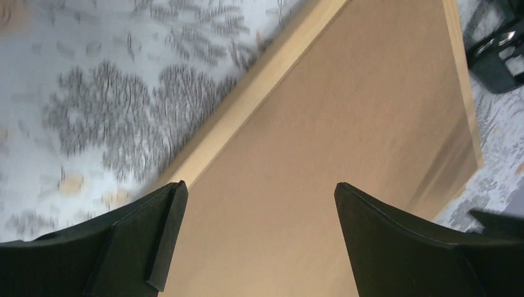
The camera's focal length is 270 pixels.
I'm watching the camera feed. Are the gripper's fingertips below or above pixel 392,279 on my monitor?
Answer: Above.
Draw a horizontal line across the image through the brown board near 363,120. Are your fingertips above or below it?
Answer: Below.
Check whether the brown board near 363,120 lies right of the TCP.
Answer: Yes.
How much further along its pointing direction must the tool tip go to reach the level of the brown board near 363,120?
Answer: 9.4 cm.
